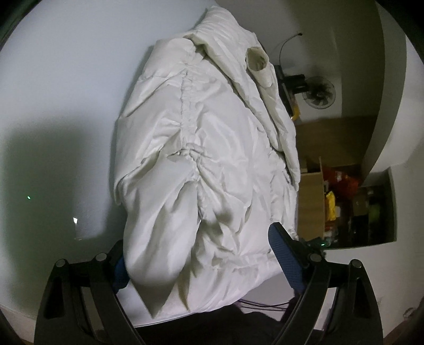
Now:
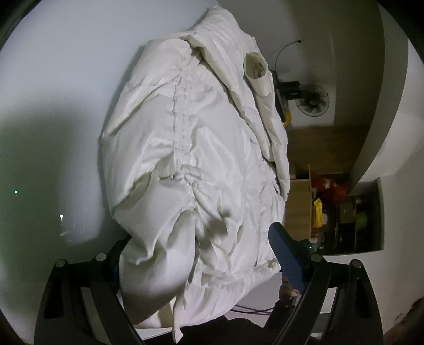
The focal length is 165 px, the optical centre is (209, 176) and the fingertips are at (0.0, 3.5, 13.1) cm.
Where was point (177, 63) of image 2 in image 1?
[183, 58]
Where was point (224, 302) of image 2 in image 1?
[237, 286]
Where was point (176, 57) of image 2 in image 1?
[182, 54]
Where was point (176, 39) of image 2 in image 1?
[180, 38]
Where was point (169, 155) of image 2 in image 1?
[177, 134]
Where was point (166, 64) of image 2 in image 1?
[174, 59]
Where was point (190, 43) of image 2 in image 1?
[193, 41]
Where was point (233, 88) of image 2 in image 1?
[237, 79]
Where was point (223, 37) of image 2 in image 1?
[224, 34]
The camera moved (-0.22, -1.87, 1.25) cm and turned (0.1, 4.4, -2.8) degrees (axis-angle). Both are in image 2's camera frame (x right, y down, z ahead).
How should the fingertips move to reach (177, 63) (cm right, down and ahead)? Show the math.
Match in image 1: (183, 58)
Lens distortion: too large to triangulate
Depth by eye ≈ 12.1 cm
Right of the camera ≈ -2.9 cm
Down from the camera ≈ -10.2 cm
From the fingertips = (right, down, depth) - fingertips = (-2.9, -10.2, 12.1) - (0.0, 3.5, 13.1) = (-2.9, -13.7, -1.0) cm
Between the fingers? no
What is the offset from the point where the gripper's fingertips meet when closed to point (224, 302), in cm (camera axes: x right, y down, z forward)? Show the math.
Match in image 1: (237, 286)
Lens distortion: too large to triangulate
Depth by eye ≈ 16.0 cm
Right of the camera ≈ 1.8 cm
Down from the camera ≈ 15.6 cm
From the fingertips = (right, down, depth) - fingertips = (1.8, 15.6, 16.0) - (0.0, 3.5, 13.1) = (1.8, 12.1, 2.9) cm
Between the fingers? no
